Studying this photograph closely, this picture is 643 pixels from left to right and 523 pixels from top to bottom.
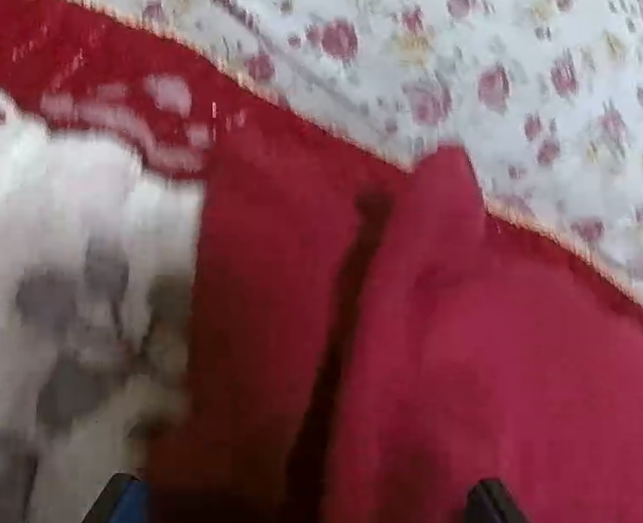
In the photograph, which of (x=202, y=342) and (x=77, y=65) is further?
(x=77, y=65)

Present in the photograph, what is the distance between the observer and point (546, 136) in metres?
0.363

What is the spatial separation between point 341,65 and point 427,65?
0.056 m

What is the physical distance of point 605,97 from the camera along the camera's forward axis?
0.357 m

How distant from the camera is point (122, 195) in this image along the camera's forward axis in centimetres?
19.2

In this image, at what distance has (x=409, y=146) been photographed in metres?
0.359

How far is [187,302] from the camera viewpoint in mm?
180

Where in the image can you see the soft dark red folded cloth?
[486,414]

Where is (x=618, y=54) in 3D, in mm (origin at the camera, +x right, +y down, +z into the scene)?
(227, -171, 345)

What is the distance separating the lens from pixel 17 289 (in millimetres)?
140

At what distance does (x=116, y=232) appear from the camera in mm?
182

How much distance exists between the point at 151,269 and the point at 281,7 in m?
0.203

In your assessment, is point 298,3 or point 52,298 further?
point 298,3

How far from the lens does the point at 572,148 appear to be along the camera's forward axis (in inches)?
14.58

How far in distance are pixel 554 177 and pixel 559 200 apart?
0.85 inches

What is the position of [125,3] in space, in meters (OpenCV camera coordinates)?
(-0.118, -0.166, 0.287)

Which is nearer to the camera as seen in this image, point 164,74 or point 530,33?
point 164,74

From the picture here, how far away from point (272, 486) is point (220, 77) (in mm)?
250
